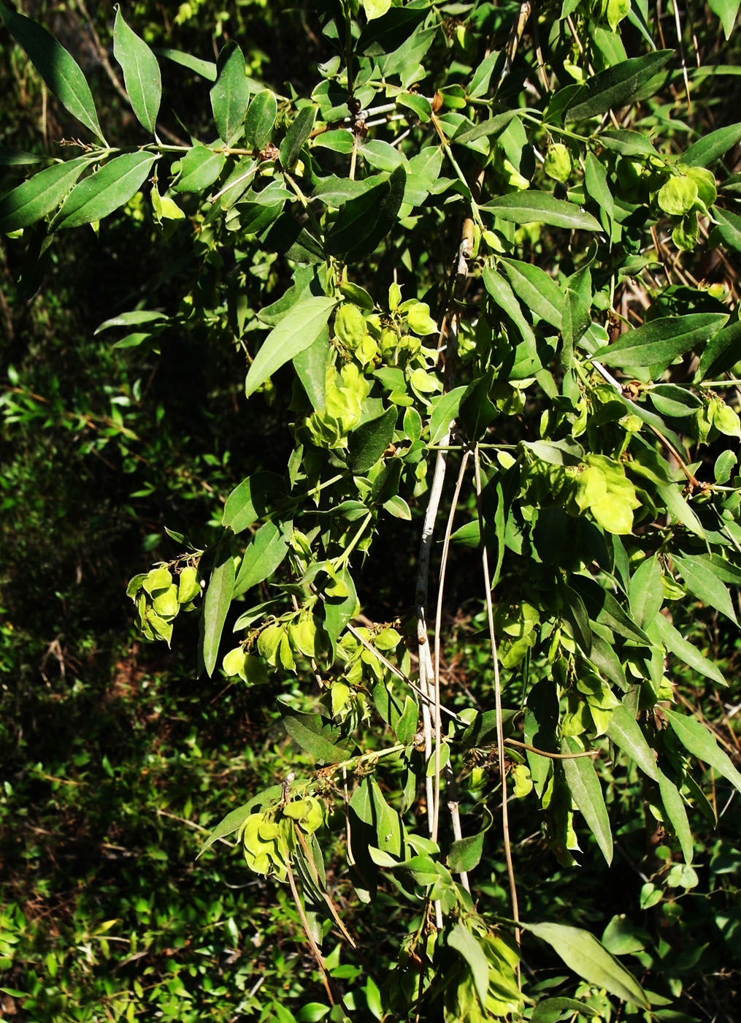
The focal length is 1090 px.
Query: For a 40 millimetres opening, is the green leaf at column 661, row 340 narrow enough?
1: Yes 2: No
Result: 1
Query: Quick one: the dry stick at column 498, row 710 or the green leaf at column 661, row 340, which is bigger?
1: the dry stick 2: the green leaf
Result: 1
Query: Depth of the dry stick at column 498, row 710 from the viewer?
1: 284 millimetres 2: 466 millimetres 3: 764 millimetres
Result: 2
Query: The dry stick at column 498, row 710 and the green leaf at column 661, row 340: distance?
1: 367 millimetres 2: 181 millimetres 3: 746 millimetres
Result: 2
